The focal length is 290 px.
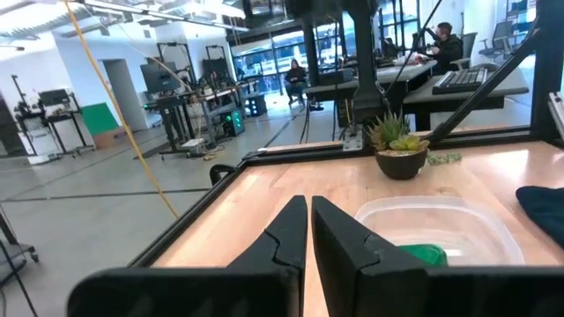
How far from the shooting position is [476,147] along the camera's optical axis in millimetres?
664

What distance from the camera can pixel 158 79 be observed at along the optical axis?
4468 millimetres

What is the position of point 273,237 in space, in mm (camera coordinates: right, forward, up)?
(-3, 72, -19)

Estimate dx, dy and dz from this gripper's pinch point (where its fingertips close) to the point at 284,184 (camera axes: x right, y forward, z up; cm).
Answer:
(-1.0, 55.9, -3.5)

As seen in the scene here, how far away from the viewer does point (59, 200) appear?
3.692 meters

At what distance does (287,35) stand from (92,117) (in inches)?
165.80

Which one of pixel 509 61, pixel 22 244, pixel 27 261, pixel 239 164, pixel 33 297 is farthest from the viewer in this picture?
pixel 22 244

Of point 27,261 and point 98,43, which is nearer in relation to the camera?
point 27,261

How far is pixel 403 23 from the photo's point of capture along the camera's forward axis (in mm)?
3851

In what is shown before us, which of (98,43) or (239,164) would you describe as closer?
(239,164)

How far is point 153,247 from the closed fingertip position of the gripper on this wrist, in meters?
0.448

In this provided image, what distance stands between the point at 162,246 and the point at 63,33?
265.70 inches

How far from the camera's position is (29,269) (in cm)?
219.3

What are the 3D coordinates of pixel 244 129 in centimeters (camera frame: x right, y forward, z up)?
(-72.9, 524.8, 57.9)

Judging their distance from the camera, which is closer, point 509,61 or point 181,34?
point 509,61

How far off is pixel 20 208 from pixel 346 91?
4519 mm

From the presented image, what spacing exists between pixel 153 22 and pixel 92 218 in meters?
3.963

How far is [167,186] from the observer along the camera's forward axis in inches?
135.73

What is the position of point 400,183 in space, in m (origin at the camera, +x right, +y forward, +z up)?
(0.231, 0.566, -0.044)

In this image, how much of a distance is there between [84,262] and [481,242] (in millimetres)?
2610

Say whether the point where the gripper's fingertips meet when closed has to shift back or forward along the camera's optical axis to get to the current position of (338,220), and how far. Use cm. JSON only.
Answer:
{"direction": "back", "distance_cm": 2.6}

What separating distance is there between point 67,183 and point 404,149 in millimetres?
5300

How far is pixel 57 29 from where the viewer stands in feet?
17.244

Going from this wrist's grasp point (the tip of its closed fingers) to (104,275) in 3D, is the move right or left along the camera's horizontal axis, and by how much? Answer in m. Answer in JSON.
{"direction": "left", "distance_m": 0.032}

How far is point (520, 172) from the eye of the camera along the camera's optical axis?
1.703ft

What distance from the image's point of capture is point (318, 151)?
2.723 ft

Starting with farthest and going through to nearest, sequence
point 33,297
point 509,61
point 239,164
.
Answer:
point 33,297
point 239,164
point 509,61
